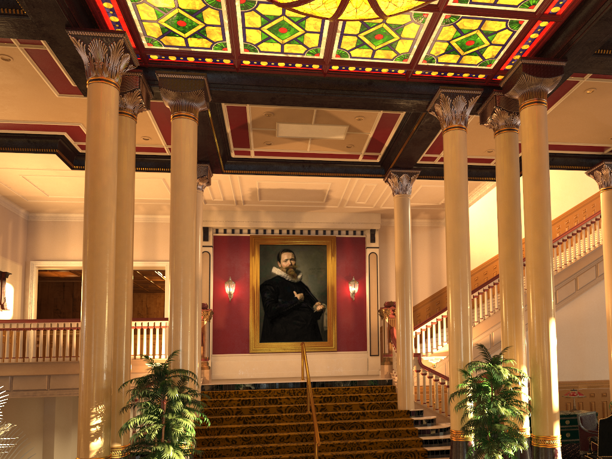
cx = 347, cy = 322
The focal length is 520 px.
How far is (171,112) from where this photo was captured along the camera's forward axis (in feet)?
23.6

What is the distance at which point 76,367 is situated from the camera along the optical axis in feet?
35.8

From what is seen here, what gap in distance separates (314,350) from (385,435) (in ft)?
19.2

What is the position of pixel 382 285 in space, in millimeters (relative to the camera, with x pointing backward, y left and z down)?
(-15957, -1068, -1109)

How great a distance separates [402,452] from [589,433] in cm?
327

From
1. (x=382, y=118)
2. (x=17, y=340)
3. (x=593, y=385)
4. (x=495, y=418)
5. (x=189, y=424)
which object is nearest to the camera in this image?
(x=189, y=424)

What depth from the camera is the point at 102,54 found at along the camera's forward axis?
617 centimetres

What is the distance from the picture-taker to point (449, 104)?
765cm

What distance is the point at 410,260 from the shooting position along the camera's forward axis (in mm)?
10823

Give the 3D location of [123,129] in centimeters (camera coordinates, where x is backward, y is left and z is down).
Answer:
(-701, 305, -259)

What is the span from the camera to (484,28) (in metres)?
6.72

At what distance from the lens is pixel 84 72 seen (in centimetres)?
696

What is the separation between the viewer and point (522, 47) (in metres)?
7.14

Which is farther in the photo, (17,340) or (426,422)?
(17,340)

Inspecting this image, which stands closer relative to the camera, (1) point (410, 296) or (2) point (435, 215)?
(1) point (410, 296)

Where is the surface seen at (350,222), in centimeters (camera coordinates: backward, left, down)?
(-1532, -7, -293)

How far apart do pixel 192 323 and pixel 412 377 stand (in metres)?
5.09

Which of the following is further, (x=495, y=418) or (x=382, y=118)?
(x=382, y=118)

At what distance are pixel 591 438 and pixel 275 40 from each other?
24.2 feet

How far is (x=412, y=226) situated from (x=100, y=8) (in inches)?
443

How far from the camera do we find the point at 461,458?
7.33 meters

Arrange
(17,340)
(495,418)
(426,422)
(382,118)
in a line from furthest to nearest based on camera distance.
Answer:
(17,340) → (426,422) → (382,118) → (495,418)

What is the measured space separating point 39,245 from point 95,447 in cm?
1111
